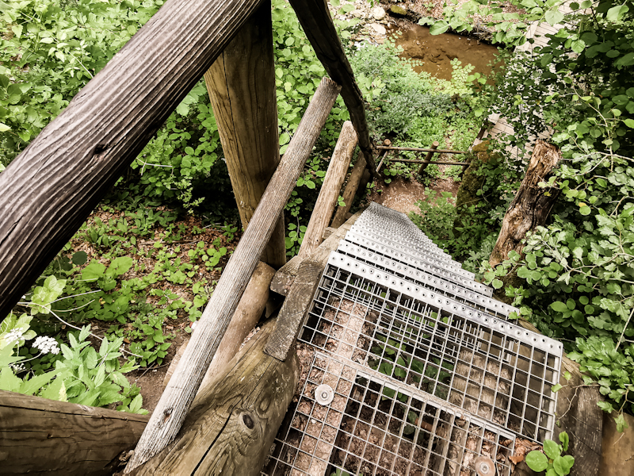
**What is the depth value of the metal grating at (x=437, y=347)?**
106.9 cm

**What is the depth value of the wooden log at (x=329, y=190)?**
190.4 cm

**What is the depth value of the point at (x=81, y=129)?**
59.2 cm

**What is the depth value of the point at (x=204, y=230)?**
228.5 cm

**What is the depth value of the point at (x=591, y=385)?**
96.7 cm

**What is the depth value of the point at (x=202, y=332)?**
92.5 cm

